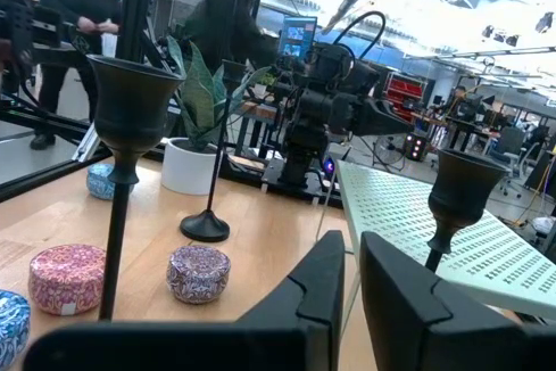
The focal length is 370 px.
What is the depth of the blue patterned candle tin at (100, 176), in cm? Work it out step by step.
True size: about 5.1 cm
Opposite edges: (100, 163), (100, 198)
Size in pixels = 198 - 163 = 35 px
Distance = focal length * true size / size in pixels = 370 * 5.1 / 35 = 53.9 cm
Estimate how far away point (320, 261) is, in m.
0.083
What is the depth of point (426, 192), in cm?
51.7
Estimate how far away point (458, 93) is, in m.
5.315
